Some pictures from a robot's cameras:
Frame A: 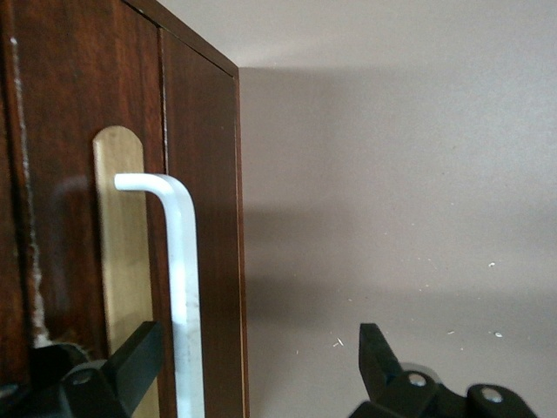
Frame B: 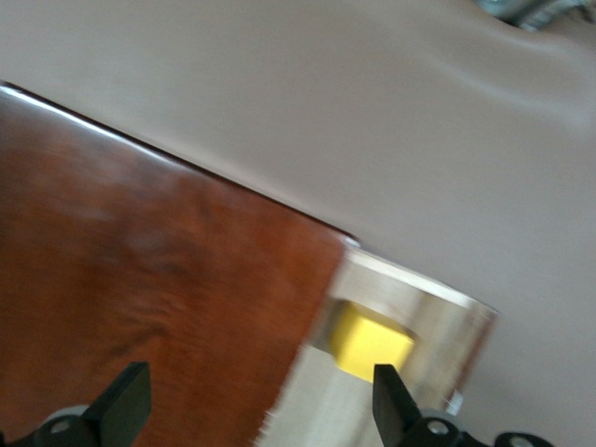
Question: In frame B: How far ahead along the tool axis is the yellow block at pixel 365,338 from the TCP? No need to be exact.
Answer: 14 cm

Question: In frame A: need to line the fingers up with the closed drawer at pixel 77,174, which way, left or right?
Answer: left

